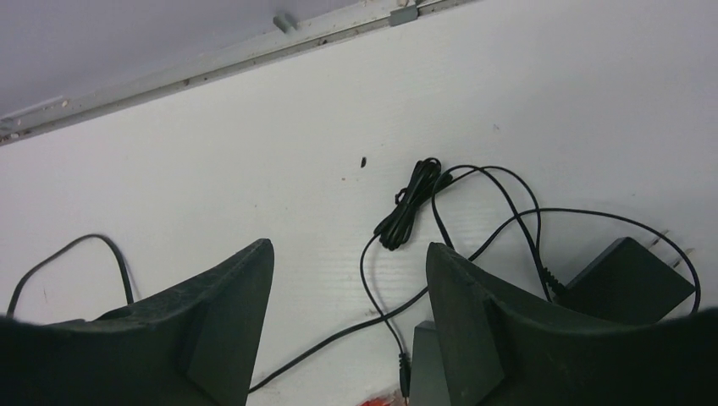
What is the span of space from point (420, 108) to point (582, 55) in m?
0.101

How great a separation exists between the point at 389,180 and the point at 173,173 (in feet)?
0.690

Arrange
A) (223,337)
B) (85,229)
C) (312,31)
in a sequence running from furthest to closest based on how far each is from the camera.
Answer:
(85,229) > (312,31) > (223,337)

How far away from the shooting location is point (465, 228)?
23.1 centimetres

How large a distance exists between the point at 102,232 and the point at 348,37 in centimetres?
30.8

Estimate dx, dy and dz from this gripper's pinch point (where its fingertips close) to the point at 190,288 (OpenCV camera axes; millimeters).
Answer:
(-38, 3, -58)

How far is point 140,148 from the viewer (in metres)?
0.362

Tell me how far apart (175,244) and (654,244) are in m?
0.345

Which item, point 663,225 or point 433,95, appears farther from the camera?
point 433,95

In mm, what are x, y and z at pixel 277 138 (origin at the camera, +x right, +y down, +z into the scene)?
(-64, -52, 298)

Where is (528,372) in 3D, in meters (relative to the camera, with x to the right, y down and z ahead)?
(0.030, 0.029, 0.063)

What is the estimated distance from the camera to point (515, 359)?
0.223ft

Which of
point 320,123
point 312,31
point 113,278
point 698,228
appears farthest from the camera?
point 113,278

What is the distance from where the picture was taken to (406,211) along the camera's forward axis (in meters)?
0.235

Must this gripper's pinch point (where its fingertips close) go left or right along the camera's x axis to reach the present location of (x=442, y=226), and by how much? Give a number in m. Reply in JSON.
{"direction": "right", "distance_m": 0.055}

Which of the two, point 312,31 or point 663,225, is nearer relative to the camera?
point 663,225

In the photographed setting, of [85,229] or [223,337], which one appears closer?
[223,337]

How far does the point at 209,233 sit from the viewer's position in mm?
312

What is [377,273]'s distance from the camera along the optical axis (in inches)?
9.82

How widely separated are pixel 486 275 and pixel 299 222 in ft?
0.631

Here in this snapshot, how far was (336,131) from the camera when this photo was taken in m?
0.277

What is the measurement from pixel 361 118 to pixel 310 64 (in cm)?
6.9

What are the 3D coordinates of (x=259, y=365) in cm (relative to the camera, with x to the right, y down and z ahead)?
(-7.3, 12.3, 27.6)

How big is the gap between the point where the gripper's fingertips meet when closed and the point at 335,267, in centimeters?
11.7

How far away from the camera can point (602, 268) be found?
0.595ft

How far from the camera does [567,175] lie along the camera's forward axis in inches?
8.35

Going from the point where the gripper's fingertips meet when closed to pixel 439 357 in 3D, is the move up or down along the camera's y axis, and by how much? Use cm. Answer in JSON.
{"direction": "down", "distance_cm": 6.8}
